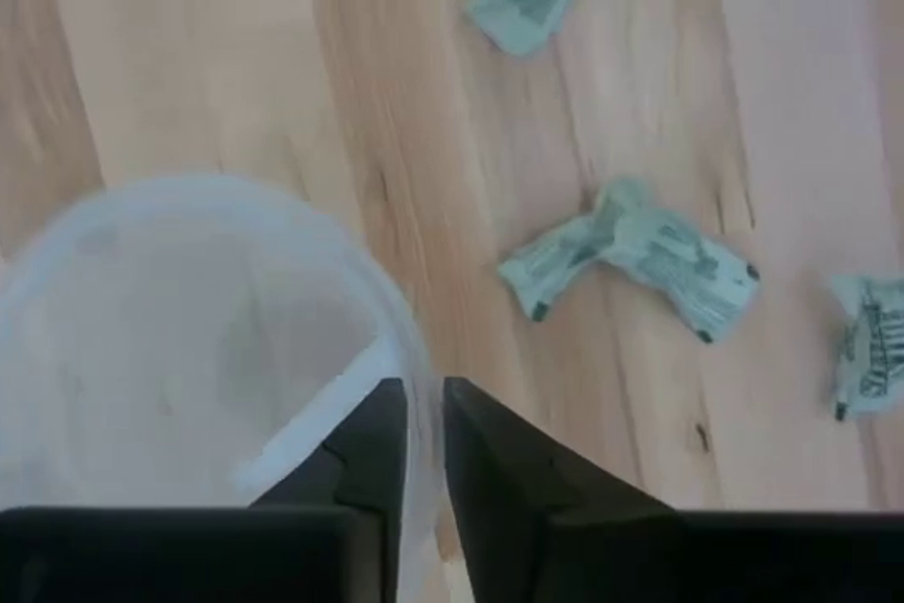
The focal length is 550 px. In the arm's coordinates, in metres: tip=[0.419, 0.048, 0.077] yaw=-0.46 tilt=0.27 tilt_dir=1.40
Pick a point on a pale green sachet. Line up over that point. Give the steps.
Pale green sachet: pixel (869, 371)
Where the gripper would land: (422, 334)
Error right in the image ≈ 0.145 m
Error up in the image ≈ -0.009 m
Image right, in the arm's axes = (cos(yaw), sin(yaw)) = (cos(-0.46), sin(-0.46)) = (0.896, -0.444)
Image up, in the arm's axes = (-sin(yaw), cos(yaw)) = (0.444, 0.896)
Move = error right × image right + error up × image up = 0.145 × (0.896, -0.444) + (-0.009) × (0.444, 0.896) = (0.126, -0.072) m
Target = tip + move = (0.419, 0.048) + (0.126, -0.072) = (0.545, -0.024) m
Length of the move = √(0.126² + (-0.072)²) = 0.145 m
Lined up to begin with (within 0.02 m)? 0.145 ≥ 0.02, so no
